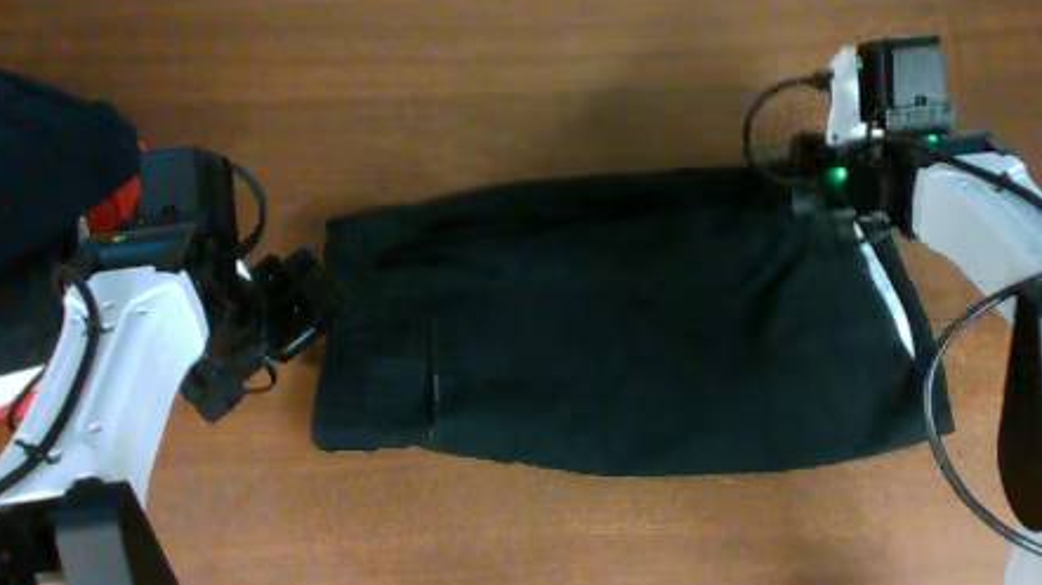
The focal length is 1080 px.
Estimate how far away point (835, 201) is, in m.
0.884
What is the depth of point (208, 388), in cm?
78.6
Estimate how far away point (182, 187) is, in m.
0.691
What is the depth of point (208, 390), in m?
0.785
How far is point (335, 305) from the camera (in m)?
0.815
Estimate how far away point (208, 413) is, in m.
0.809
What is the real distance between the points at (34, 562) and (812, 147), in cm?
63.2
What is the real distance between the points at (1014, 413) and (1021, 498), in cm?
4.4
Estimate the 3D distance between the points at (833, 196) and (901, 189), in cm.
15.9
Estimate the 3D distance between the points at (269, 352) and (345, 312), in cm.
6.3
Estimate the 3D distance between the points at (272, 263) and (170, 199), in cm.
12.6
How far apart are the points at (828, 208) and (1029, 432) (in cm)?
37.6
